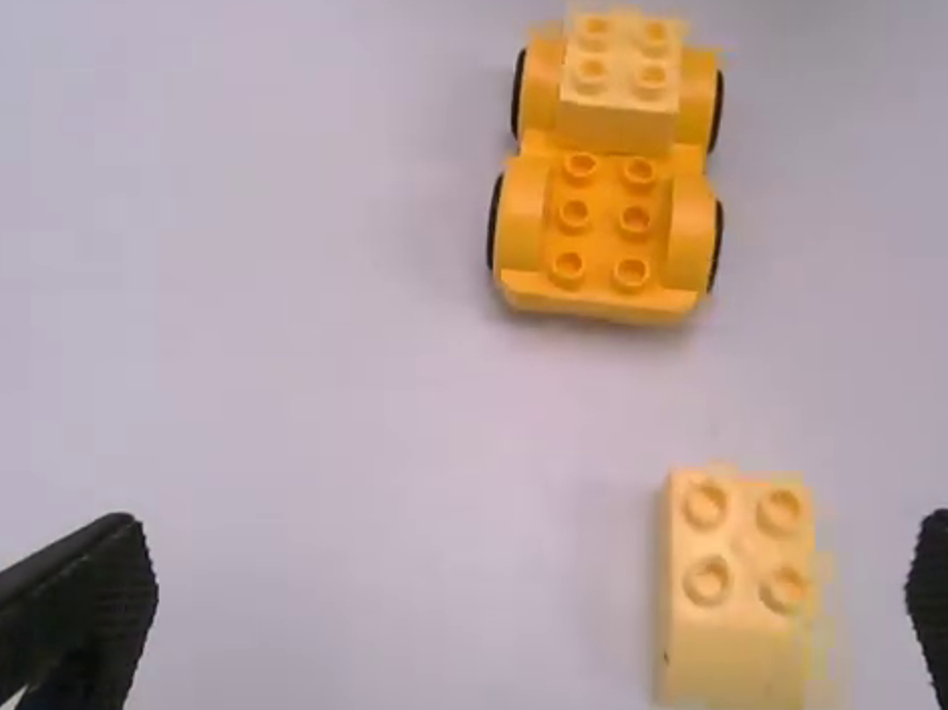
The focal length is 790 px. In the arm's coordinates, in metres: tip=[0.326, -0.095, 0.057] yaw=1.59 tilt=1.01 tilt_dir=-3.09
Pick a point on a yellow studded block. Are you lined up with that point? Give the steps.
Yellow studded block: pixel (739, 648)
Spot straight below the gripper: (562, 646)
Offset right in the picture ≈ 0.037 m
Offset up in the picture ≈ -0.003 m
Picture right, in the arm's axes = (cos(yaw), sin(yaw)) = (cos(1.59), sin(1.59)) = (-0.019, 1.000)
Picture up, in the arm's axes = (-sin(yaw), cos(yaw)) = (-1.000, -0.019)
Move = offset right * picture right + offset up * picture up = 0.037 * (-0.019, 1.000) + (-0.003) * (-1.000, -0.019) = (0.002, 0.037) m
Target = tip + move = (0.326, -0.095) + (0.002, 0.037) = (0.328, -0.058) m
Length of the move = sqrt(0.002^2 + 0.037^2) = 0.037 m
Lined up (within 0.02 m)? 0.037 >= 0.02, so no
